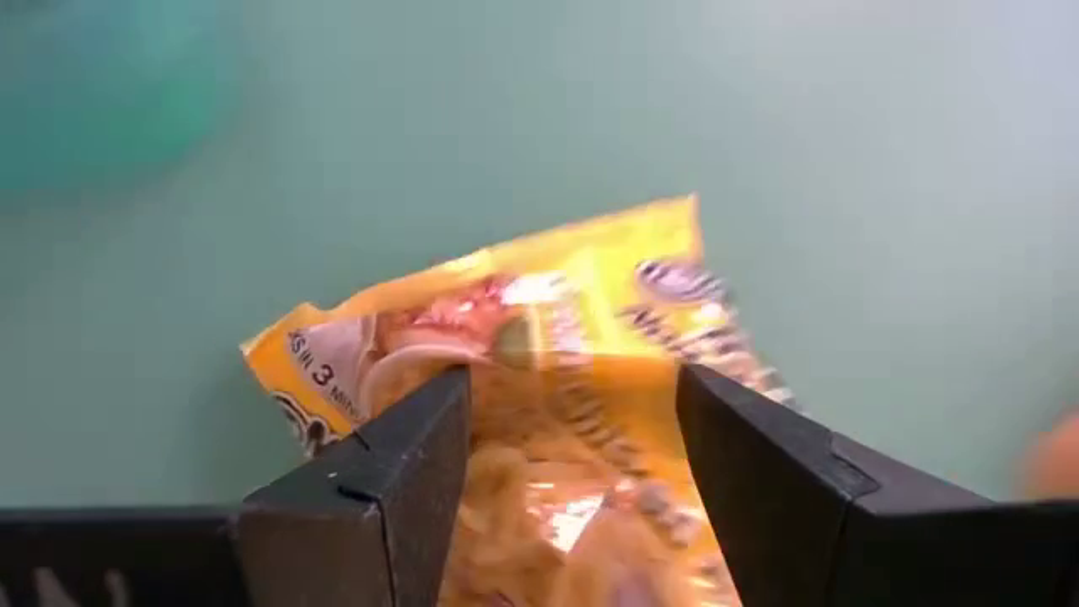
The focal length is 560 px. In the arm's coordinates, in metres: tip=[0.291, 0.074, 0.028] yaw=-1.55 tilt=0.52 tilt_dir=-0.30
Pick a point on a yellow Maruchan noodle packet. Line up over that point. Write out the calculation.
Yellow Maruchan noodle packet: at (540, 380)
Where the gripper would land: (589, 400)
Offset right in the picture ≈ -0.010 m
Offset up in the picture ≈ 0.003 m
Picture right, in the arm's axes = (cos(yaw), sin(yaw)) = (cos(-1.55), sin(-1.55)) = (0.021, -1.000)
Picture up, in the arm's axes = (-sin(yaw), cos(yaw)) = (1.000, 0.021)
Move = offset right × picture right + offset up × picture up = -0.010 × (0.021, -1.000) + 0.003 × (1.000, 0.021) = (0.003, 0.010) m
Target = tip + move = (0.291, 0.074) + (0.003, 0.010) = (0.294, 0.084) m
Length of the move = √(0.003² + 0.010²) = 0.010 m
Lined up already (within 0.02 m)? 0.010 < 0.02, so yes
